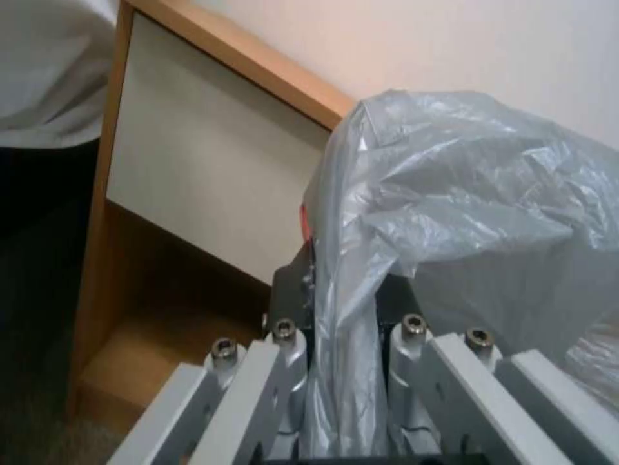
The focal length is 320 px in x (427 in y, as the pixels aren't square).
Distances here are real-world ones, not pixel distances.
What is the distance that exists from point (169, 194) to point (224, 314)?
0.342 metres

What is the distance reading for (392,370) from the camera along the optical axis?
100 millimetres

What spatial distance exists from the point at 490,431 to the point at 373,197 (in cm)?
8.0

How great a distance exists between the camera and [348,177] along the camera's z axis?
13.1cm

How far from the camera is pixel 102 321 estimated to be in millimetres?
452

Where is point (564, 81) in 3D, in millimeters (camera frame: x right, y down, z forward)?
(484, -223, 584)

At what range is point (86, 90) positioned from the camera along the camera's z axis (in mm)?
373

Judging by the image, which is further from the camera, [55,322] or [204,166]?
[55,322]

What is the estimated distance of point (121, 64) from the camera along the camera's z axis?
0.985 feet

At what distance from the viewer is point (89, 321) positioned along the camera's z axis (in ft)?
1.361

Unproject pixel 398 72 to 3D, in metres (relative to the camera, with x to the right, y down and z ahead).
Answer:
(0.169, -0.237, 0.591)

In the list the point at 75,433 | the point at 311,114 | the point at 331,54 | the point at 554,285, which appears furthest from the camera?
the point at 331,54

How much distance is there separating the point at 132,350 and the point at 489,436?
1.827 ft

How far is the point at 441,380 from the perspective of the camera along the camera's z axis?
0.083m

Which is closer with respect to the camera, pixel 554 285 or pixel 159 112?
pixel 554 285

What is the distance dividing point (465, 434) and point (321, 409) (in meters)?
0.044

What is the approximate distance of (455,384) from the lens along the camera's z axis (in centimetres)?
7.7

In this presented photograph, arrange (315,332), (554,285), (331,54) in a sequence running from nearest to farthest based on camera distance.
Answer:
(315,332)
(554,285)
(331,54)

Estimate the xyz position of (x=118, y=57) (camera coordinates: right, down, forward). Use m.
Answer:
(-0.184, -0.131, 0.298)

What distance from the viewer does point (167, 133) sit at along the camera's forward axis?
321 millimetres

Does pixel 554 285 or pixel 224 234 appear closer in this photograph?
pixel 554 285

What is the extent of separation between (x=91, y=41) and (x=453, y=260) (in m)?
0.416

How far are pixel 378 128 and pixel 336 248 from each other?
0.051 metres
